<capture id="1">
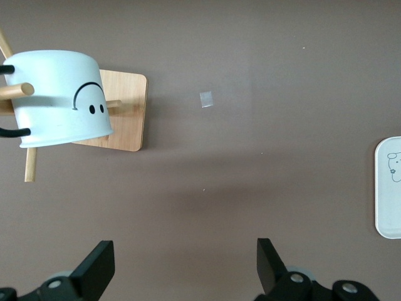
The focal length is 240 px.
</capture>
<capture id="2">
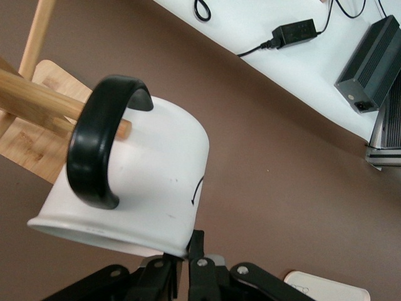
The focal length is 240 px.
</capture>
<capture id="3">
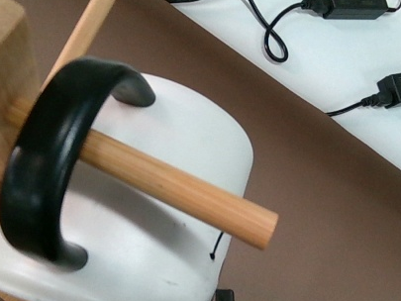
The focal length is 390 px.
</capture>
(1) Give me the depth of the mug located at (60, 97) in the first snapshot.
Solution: The camera is 23.1 centimeters from the mug located at (60, 97) in the first snapshot.
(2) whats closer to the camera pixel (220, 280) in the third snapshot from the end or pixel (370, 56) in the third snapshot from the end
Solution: That's pixel (370, 56) in the third snapshot from the end.
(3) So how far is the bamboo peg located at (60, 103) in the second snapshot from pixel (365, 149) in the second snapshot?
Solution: It's about 76.6 centimeters.
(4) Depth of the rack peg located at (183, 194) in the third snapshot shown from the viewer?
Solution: 9.2 centimeters.
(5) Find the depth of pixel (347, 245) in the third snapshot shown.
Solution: Pixel (347, 245) in the third snapshot shown sits about 48.4 centimeters away.
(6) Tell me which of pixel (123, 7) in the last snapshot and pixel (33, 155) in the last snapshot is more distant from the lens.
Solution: Pixel (123, 7) in the last snapshot is further away.
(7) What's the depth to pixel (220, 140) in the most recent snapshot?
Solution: 13.7 centimeters or so.
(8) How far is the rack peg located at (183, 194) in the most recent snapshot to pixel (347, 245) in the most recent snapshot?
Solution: About 45.1 centimeters.
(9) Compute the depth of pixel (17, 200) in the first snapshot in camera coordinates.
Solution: I'd say 56.2 centimeters.
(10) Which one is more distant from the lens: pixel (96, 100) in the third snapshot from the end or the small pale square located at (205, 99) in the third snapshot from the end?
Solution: The small pale square located at (205, 99) in the third snapshot from the end is further.
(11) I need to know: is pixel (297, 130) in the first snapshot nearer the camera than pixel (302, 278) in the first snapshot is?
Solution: no
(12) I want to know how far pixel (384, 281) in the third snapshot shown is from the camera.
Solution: That's 48.7 centimeters.
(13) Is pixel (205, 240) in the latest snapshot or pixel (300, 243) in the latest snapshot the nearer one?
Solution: Looks like pixel (205, 240) in the latest snapshot.
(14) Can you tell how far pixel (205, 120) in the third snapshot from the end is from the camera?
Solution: It's roughly 51.0 centimeters from the lens.
